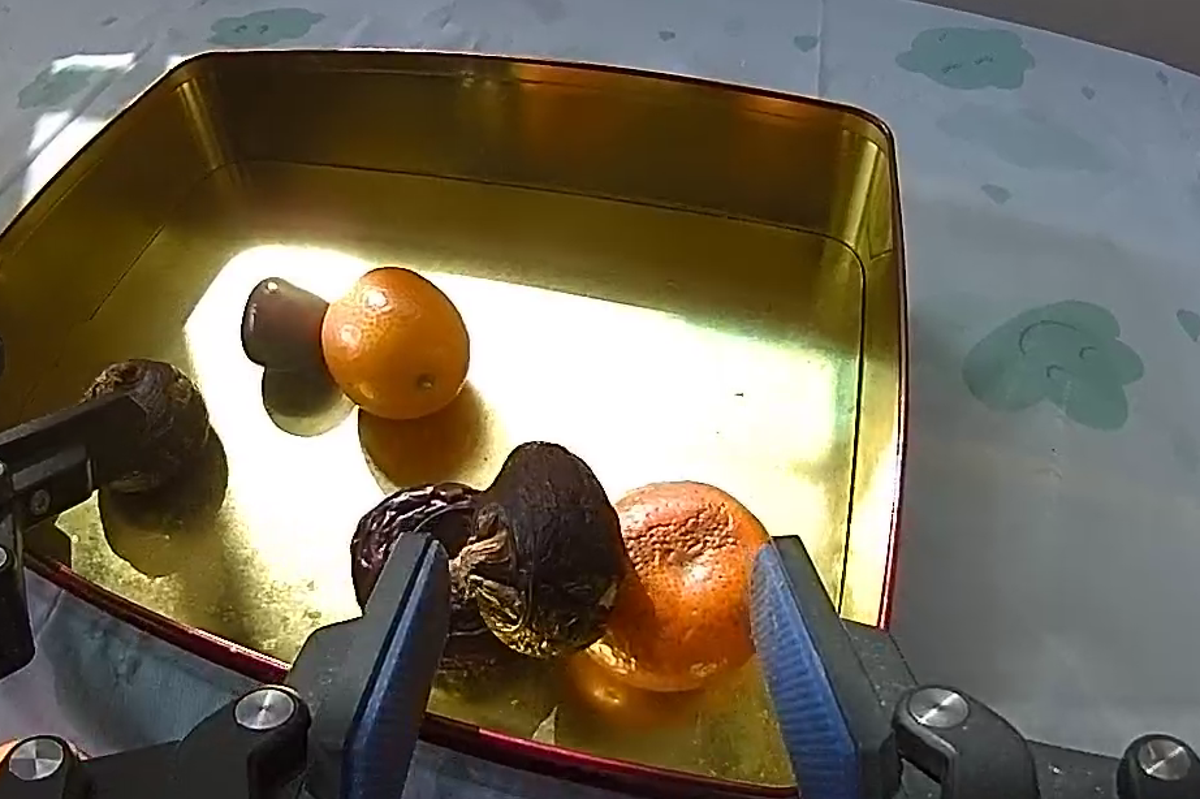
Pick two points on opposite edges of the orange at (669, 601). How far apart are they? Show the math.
True span ≈ 4.0 cm
Edge pixels: (657, 693), (687, 481)
Apparent span = √((687 - 657)² + (693 - 481)²) = 214 px
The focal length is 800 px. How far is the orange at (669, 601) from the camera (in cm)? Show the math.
Depth = focal length × true span / apparent span = 800 × 4.0 / 214 = 15.0 cm
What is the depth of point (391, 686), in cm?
8.4
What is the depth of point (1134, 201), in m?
0.26
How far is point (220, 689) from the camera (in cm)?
15.3
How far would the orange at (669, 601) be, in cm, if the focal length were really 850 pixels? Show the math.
Depth = focal length × true span / apparent span = 850 × 4.0 / 214 = 15.9 cm
